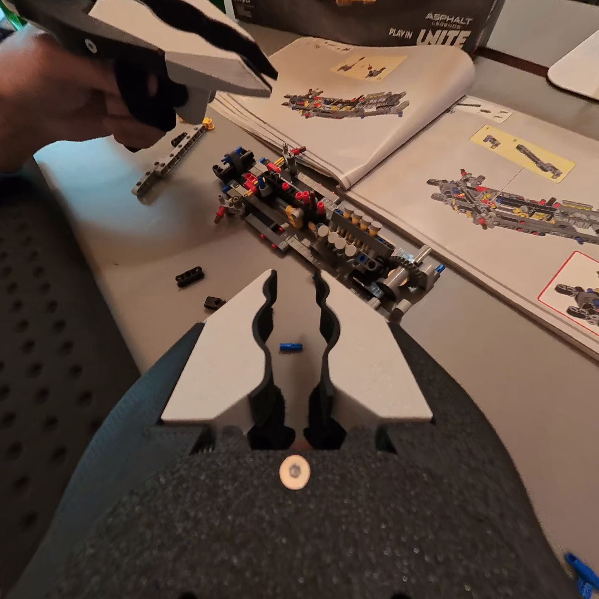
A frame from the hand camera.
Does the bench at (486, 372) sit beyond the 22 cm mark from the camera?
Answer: no
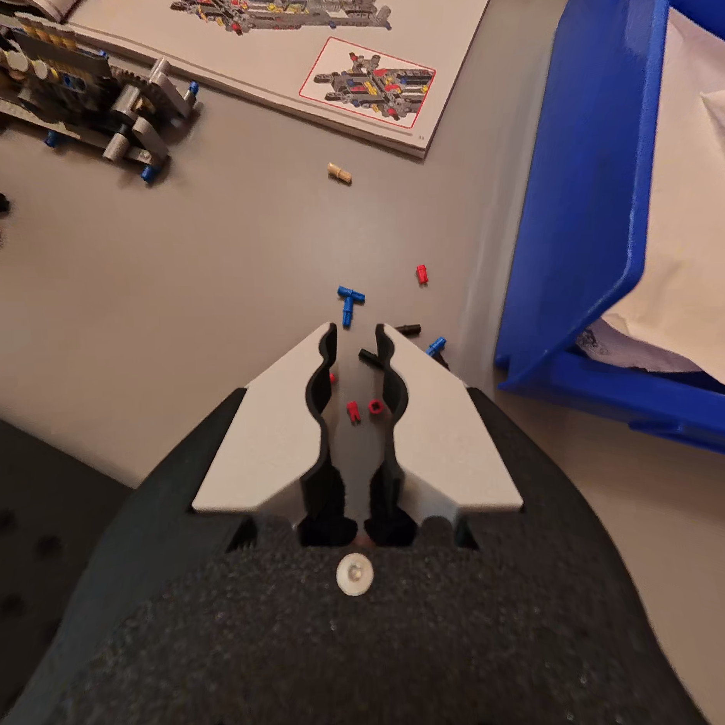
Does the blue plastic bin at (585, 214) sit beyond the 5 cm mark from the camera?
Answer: yes
